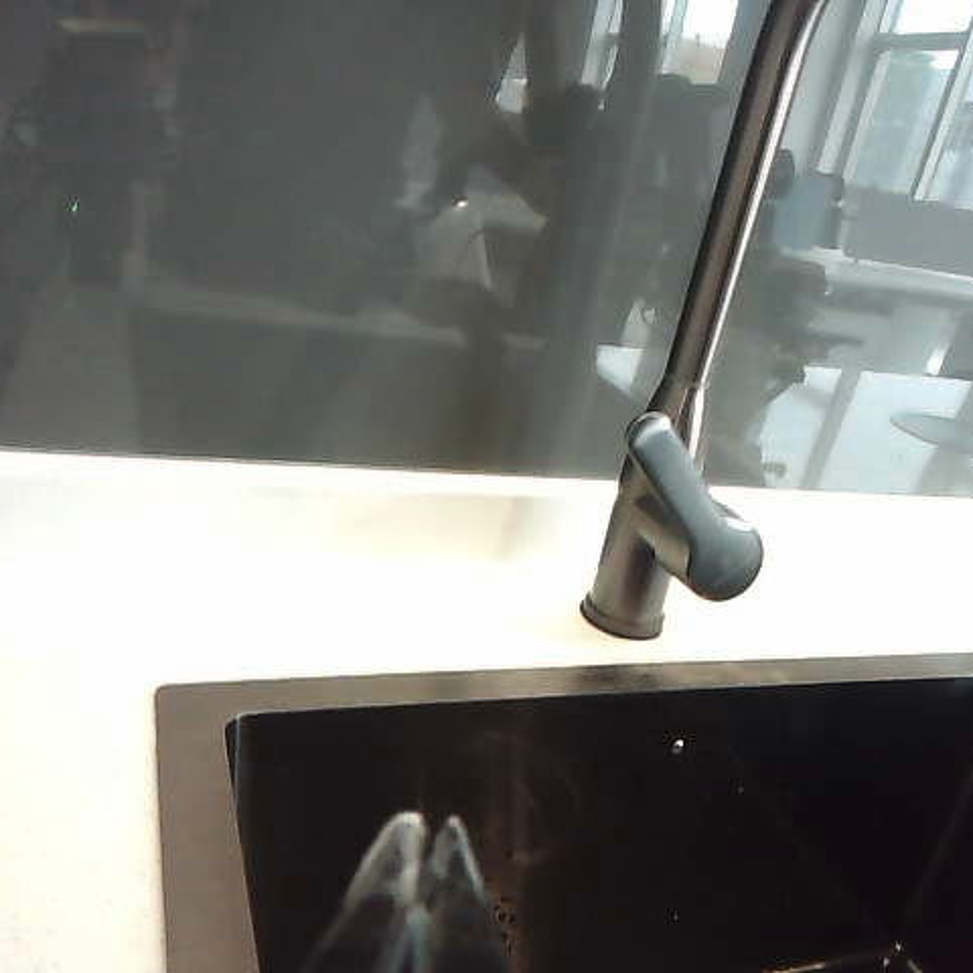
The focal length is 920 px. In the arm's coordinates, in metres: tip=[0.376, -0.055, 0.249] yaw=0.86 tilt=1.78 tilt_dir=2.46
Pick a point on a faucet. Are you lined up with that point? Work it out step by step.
Faucet: pixel (669, 532)
Spot straight below the gripper: below the picture
Error right in the picture ≈ 0.092 m
Error up in the picture ≈ 0.334 m
Picture right, in the arm's axes = (cos(yaw), sin(yaw)) = (cos(0.86), sin(0.86)) = (0.652, 0.758)
Picture up, in the arm's axes = (-sin(yaw), cos(yaw)) = (-0.758, 0.652)
Move = error right × picture right + error up × picture up = 0.092 × (0.652, 0.758) + 0.334 × (-0.758, 0.652) = (-0.193, 0.288) m
Target = tip + move = (0.376, -0.055) + (-0.193, 0.288) = (0.183, 0.233) m
Distance to move = √((-0.193)² + 0.288²) = 0.347 m
Lined up (within 0.02 m)? 0.347 ≥ 0.02, so no
